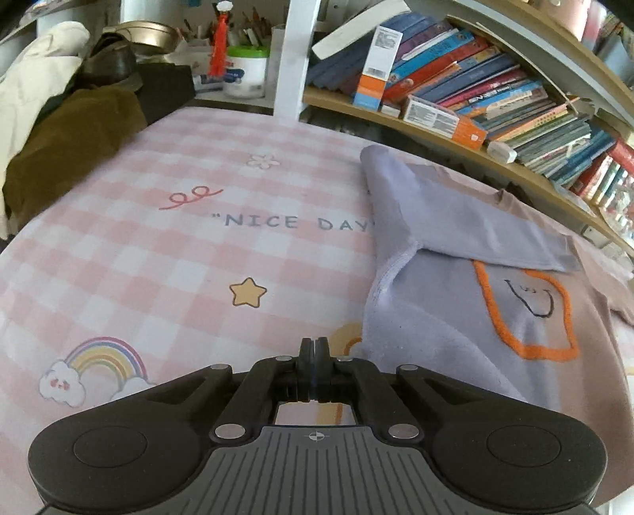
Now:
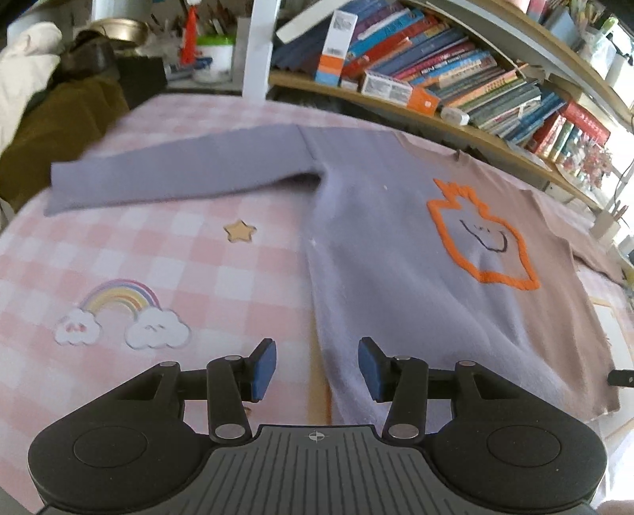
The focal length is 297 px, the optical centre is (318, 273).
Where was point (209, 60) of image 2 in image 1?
[240, 72]
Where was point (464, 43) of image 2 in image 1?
[515, 71]
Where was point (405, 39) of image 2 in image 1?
[453, 62]
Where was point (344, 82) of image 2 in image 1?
[385, 107]
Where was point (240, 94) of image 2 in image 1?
[271, 112]
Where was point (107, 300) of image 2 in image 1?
[92, 359]
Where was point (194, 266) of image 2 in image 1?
[189, 332]
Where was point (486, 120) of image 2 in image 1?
[533, 158]
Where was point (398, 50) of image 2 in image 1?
[445, 74]
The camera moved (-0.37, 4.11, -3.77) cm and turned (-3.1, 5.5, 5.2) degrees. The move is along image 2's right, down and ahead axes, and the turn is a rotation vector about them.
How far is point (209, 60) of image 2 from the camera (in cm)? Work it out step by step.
Match in image 1: (240, 72)
Lens distortion: too large to triangulate
Estimated depth ≈ 42.4 cm
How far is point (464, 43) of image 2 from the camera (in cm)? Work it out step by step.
Match in image 1: (515, 71)
Lens distortion: too large to triangulate
Estimated depth ≈ 38.3 cm
